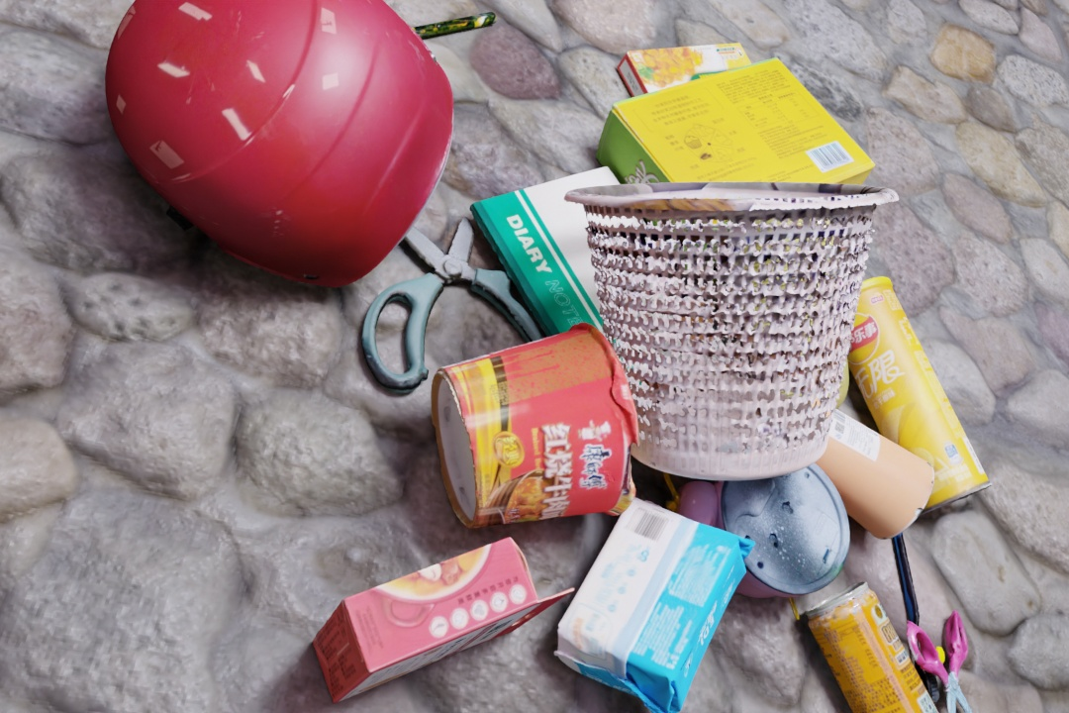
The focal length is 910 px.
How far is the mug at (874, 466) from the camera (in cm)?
76.3
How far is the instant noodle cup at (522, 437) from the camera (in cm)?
62.1
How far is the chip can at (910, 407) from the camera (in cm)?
83.6
